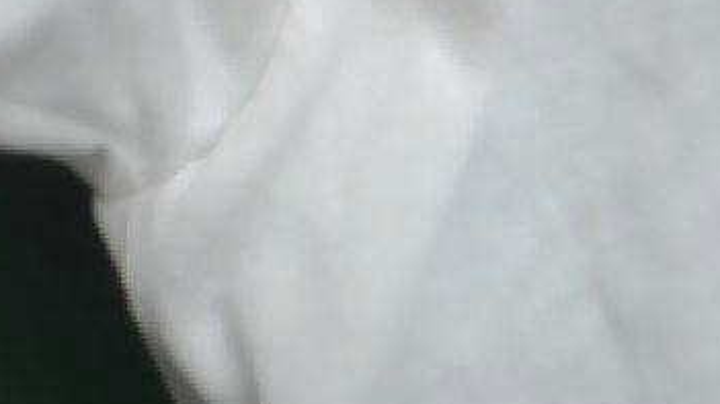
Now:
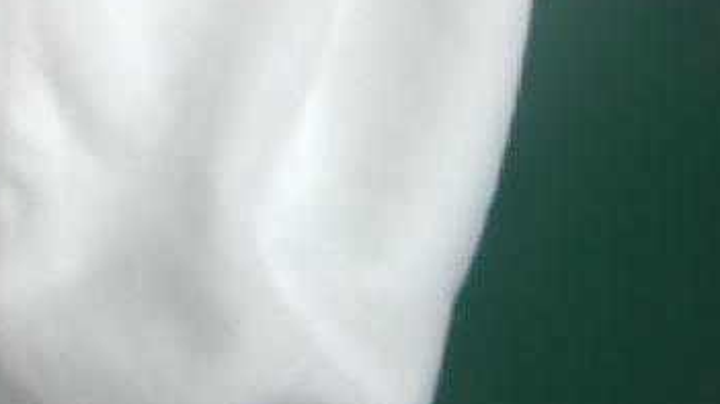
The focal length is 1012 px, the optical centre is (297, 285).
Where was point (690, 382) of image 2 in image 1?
out of view
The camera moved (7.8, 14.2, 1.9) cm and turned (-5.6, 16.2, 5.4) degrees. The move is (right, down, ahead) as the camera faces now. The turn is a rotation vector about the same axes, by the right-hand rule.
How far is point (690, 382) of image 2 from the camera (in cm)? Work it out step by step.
Match in image 1: out of view, so can't triangulate
Depth ≈ 24.2 cm
